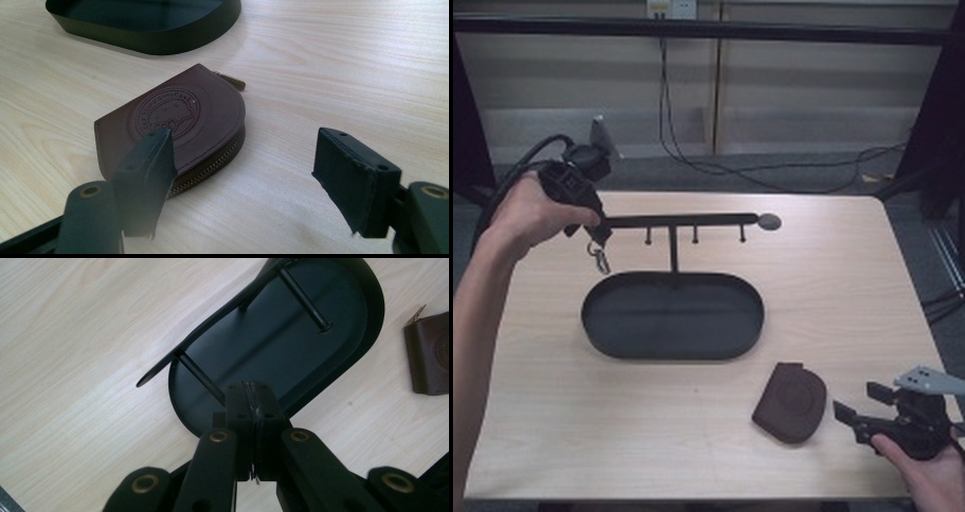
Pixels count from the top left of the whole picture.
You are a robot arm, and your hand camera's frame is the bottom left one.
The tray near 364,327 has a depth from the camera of 312 mm.
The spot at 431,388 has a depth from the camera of 297 mm.
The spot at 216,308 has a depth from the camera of 294 mm.
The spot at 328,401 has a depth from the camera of 310 mm.
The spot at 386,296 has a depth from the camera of 315 mm.
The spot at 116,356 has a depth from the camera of 282 mm.
